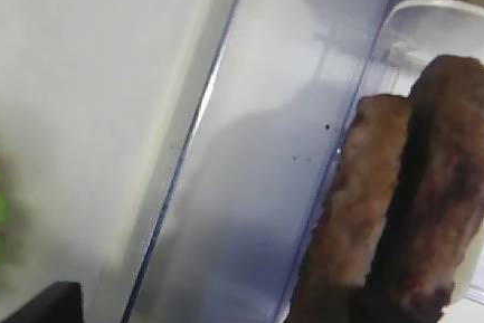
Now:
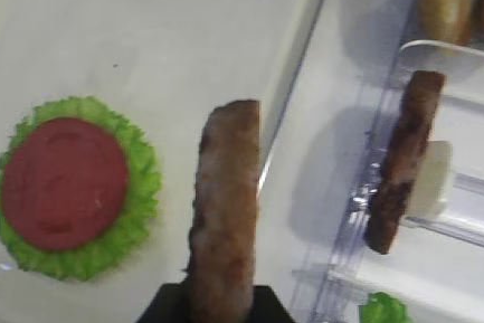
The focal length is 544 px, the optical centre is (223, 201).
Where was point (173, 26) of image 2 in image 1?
out of view
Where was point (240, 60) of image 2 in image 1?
[138, 2]
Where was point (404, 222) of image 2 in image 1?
hidden
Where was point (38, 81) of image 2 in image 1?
out of view
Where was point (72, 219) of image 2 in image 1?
out of view
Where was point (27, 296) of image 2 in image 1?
out of view
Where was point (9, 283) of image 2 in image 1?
out of view
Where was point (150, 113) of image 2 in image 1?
out of view
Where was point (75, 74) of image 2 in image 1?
out of view
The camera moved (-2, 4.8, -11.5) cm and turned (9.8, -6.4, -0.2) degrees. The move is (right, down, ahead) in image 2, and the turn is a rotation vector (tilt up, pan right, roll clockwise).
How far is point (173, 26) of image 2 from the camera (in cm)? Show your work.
In image 1: out of view, so can't triangulate
Estimated depth ≈ 36.3 cm
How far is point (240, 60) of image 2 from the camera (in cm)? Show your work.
In image 1: (138, 2)
Lens distortion: small
Corrected for the turn = (138, 2) rotated by (-9.8, 6.4, 0.2) degrees = (202, 104)
Parallax in y = 104 − 60 = 44 px
Pixels from centre = 104 − 201 = -97 px
Depth = (focal length × move down − pixels from centre × move ahead) ÷ parallax = (544 × 4.8 − (-97) × (-11.5)) ÷ 44 = (2611.2 − 1115.5) ÷ 44 = 1495.7 ÷ 44 = 34.0 cm
